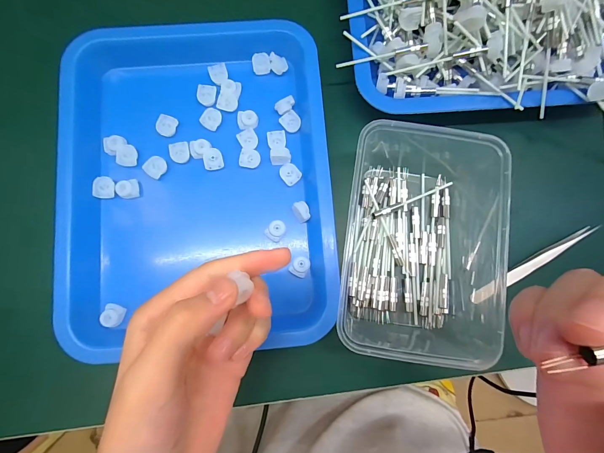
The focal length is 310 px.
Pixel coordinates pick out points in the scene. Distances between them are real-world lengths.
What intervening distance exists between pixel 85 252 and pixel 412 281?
0.281 m

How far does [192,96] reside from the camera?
11.41 inches

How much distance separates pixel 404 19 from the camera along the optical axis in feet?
0.880

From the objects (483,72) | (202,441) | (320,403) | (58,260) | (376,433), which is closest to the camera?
(202,441)

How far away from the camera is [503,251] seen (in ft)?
0.726

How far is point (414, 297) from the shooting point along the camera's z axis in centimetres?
27.3

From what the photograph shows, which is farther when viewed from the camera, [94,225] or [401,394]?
[401,394]

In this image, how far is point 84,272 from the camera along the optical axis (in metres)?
0.258

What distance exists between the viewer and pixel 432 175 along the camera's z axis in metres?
0.290

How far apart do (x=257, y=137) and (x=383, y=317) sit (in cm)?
19.5

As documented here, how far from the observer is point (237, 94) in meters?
0.293

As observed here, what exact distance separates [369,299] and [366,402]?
173 millimetres

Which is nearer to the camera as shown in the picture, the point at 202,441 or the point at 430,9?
the point at 202,441

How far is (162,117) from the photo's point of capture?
28.5 centimetres

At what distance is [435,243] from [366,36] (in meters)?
0.194

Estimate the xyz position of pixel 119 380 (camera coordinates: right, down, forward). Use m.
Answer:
(-0.076, 0.064, 0.129)

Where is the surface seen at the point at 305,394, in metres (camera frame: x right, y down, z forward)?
(0.003, 0.145, 0.269)

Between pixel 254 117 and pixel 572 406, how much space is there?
284 mm

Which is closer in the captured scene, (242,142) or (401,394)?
(242,142)

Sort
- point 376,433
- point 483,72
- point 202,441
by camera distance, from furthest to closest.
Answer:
point 376,433 → point 483,72 → point 202,441

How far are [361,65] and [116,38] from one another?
0.222 meters

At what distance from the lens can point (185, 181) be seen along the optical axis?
285 millimetres

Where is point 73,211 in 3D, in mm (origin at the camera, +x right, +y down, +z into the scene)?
(-189, -12, 257)
